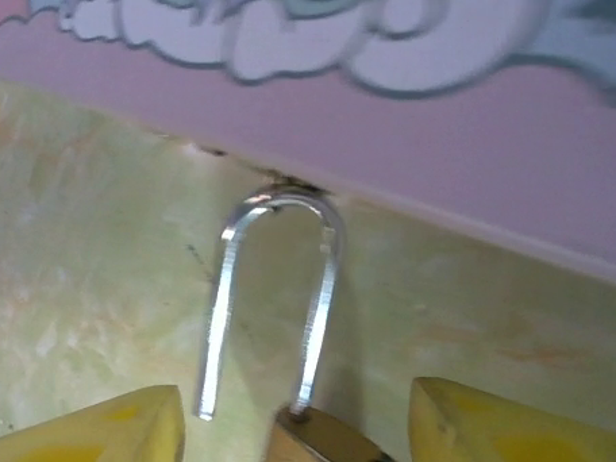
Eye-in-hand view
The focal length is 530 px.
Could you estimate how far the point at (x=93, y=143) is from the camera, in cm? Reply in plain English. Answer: The point at (x=93, y=143) sits 19.3 cm from the camera.
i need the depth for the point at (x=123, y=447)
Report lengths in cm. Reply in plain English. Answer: The range from the camera to the point at (x=123, y=447) is 6.9 cm.
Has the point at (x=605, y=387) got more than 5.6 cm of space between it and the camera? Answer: yes
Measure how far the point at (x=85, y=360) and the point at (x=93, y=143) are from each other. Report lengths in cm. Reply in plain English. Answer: The distance from the point at (x=85, y=360) to the point at (x=93, y=143) is 7.8 cm.
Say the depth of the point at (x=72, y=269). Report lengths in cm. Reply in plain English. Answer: The camera depth at the point at (x=72, y=269) is 19.0 cm.
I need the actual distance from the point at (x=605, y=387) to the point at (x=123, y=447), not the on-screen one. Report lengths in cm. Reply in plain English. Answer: Going straight from the point at (x=605, y=387) to the point at (x=123, y=447) covers 9.0 cm.
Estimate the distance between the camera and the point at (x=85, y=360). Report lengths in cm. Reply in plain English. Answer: The camera depth at the point at (x=85, y=360) is 18.1 cm.
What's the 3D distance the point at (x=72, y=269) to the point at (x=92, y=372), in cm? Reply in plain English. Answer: A straight line from the point at (x=72, y=269) to the point at (x=92, y=372) would be 3.8 cm long.
